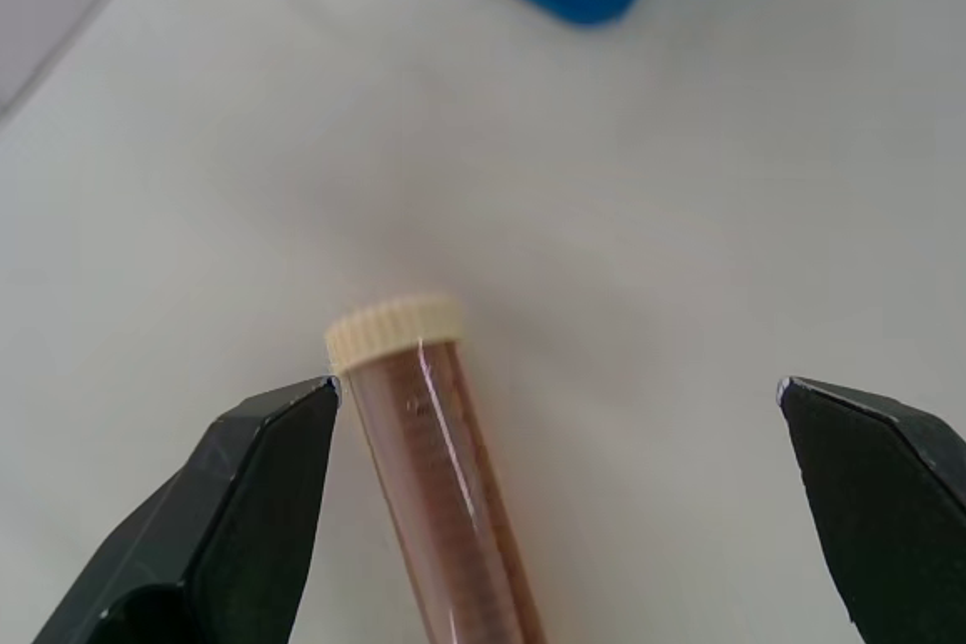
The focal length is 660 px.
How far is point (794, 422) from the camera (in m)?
0.099
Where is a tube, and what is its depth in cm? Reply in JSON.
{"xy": [451, 518], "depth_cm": 16.7}
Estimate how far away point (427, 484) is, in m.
0.168
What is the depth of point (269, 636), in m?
0.073
